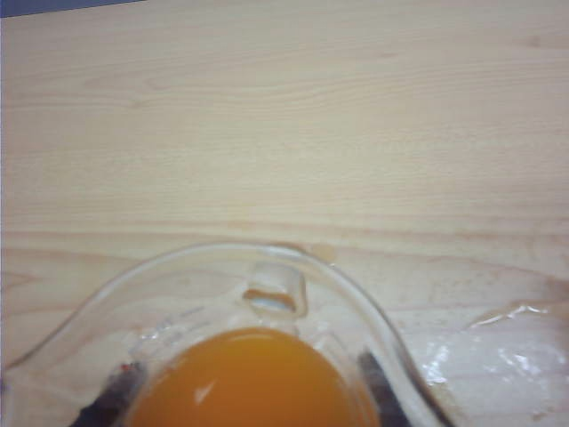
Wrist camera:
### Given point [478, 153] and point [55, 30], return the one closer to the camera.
point [478, 153]

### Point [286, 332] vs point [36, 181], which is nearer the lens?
point [286, 332]

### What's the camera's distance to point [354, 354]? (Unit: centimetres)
~12.5 centimetres

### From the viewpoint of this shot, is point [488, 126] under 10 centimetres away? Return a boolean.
false

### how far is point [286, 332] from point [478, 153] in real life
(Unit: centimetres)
~12.2 centimetres

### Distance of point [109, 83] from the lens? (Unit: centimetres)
~29.0 centimetres

